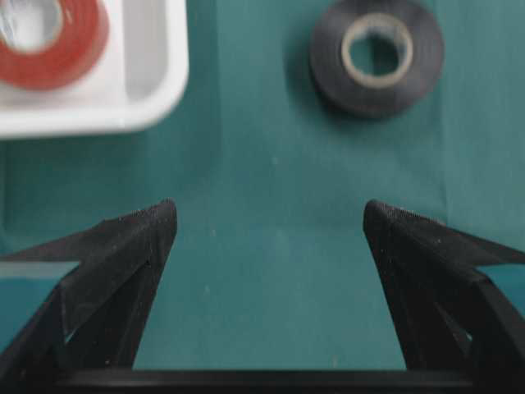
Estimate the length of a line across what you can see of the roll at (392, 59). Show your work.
True span ≈ 6.9 cm
Edges: (310, 59), (443, 59)
Apparent span = 443 - 310 = 133 px
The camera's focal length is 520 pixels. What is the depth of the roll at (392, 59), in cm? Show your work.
Distance = focal length * true span / apparent span = 520 * 6.9 / 133 = 27.0 cm
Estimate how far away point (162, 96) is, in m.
0.25
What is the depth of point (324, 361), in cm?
28.1
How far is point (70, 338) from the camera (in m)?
0.10
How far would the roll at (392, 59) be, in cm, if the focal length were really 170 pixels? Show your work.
Distance = focal length * true span / apparent span = 170 * 6.9 / 133 = 8.8 cm
